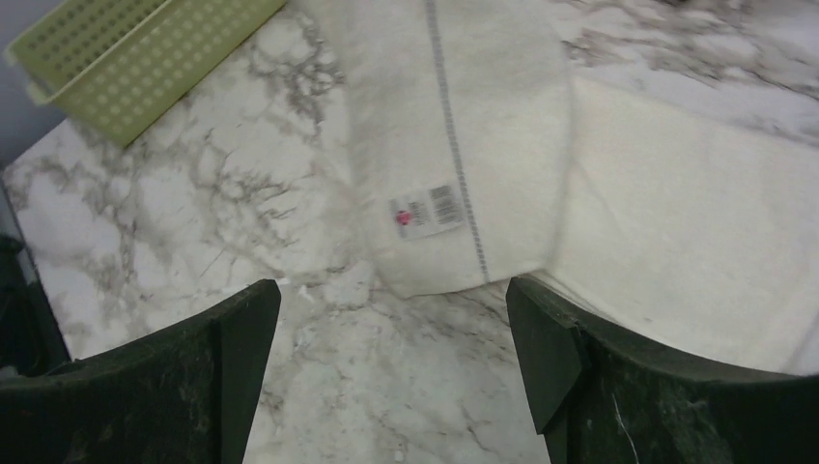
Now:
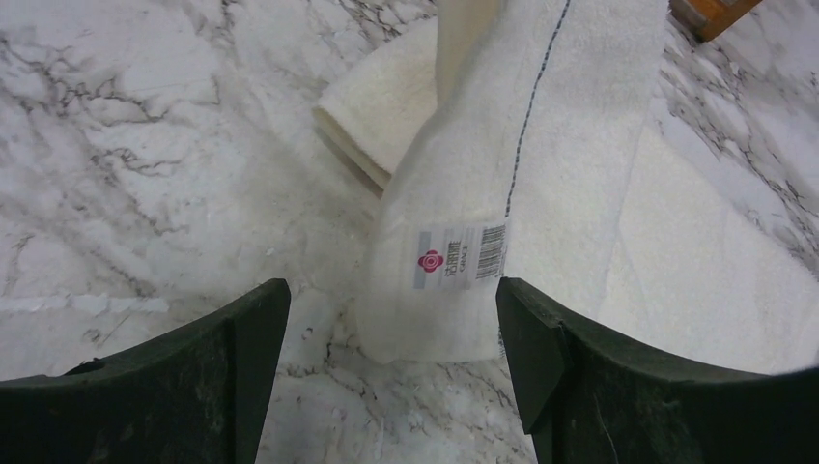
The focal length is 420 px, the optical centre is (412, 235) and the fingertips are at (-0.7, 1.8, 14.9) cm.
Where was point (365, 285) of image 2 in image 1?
[366, 240]
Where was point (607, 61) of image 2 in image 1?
[498, 63]
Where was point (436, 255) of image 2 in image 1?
[405, 213]
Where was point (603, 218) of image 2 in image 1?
[542, 165]
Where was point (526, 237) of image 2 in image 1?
[483, 193]
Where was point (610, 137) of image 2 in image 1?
[538, 108]
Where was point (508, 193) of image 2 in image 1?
[456, 167]
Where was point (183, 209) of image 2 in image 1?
[297, 231]
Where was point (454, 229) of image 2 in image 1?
[410, 194]
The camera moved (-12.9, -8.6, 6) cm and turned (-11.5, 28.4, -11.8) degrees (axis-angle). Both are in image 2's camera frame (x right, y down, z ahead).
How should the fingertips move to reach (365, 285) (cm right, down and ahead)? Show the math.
Match in image 1: (366, 240)
Lens distortion: small
Without the rotation = (366, 240) rotated by (11.5, -28.4, 11.8) degrees = (129, 108)
Shift in x = 129 − 365 = -236 px
Pixels from centre = 129 − 412 = -283 px
Depth = (focal length × move right − pixels from centre × move ahead) / shift = (420 × (-12.9) − (-283) × 6) / (-236) = (-5418 − (-1698)) / (-236) = -3720 / (-236) = 15.8 cm
Right of the camera = (x − centre x) × depth / focal length = (365 − 412) × 15.8 / 420 = -1.8 cm
Down from the camera = (y − centre y) × depth / focal length = (285 − 235) × 15.8 / 420 = 1.9 cm
From the fingertips = (right, down, depth) − fingertips = (-1.8, 1.9, 15.8) − (-0.7, 1.8, 14.9) = (-1.1, 0.1, 0.9) cm
Is that point where the fingertips would close? maybe
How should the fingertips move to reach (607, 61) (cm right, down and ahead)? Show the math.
Match in image 1: (498, 63)
Lens distortion: small
Without the rotation = (498, 63) rotated by (11.5, -28.4, 11.8) degrees = (331, -45)
Shift in x = 331 − 607 = -276 px
Pixels from centre = 331 − 412 = -81 px
Depth = (focal length × move right − pixels from centre × move ahead) / shift = (420 × (-12.9) − (-81) × 6) / (-276) = (-5418 − (-486)) / (-276) = -4932 / (-276) = 17.9 cm
Right of the camera = (x − centre x) × depth / focal length = (607 − 412) × 17.9 / 420 = 8.3 cm
Down from the camera = (y − centre y) × depth / focal length = (61 − 235) × 17.9 / 420 = -7.4 cm
From the fingertips = (right, down, depth) − fingertips = (8.3, -7.4, 17.9) − (-0.7, 1.8, 14.9) = (9.0, -9.2, 3.0) cm
Is that point where the fingertips would close? no
